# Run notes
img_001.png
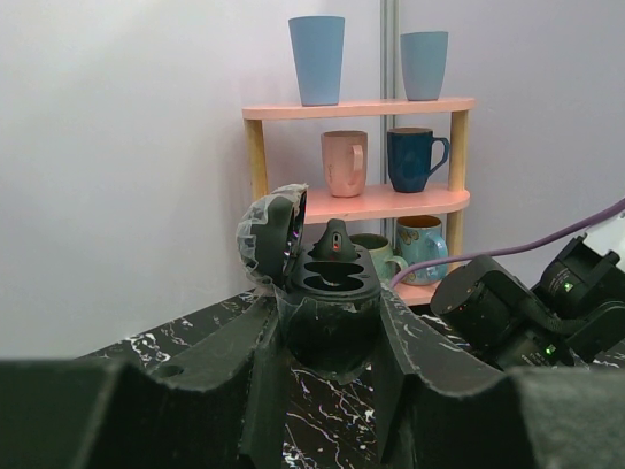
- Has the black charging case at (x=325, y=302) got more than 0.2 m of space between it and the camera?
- no
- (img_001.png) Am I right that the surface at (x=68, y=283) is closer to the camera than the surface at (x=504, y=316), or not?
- no
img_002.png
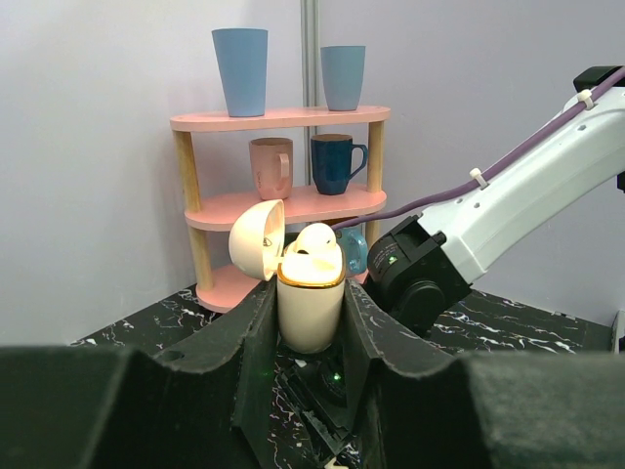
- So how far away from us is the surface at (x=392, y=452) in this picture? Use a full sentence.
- From where the picture was taken, the surface at (x=392, y=452) is about 0.061 m away.
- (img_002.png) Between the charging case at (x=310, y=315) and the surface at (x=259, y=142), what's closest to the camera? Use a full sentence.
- Between the charging case at (x=310, y=315) and the surface at (x=259, y=142), the one more in the foreground is the charging case at (x=310, y=315).
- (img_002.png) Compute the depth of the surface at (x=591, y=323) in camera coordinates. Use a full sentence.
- The camera sees the surface at (x=591, y=323) at a depth of 0.705 m.
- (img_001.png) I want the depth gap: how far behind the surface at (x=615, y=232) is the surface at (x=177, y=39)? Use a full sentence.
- The additional distance from the camera to the surface at (x=177, y=39), beyond the surface at (x=615, y=232), is 0.348 m.
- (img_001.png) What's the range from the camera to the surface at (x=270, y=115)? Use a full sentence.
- Relative to the camera, the surface at (x=270, y=115) sits at a depth of 0.690 m.
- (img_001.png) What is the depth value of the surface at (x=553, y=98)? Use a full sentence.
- Seen from the camera, the surface at (x=553, y=98) lies at a depth of 0.773 m.
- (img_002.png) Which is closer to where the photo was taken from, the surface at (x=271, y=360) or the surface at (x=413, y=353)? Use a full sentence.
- The surface at (x=271, y=360) and the surface at (x=413, y=353) differ in depth, and the closer of them is the surface at (x=413, y=353).
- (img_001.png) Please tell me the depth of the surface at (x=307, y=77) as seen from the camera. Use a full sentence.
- The distance from the camera to the surface at (x=307, y=77) comes out to 0.698 m.
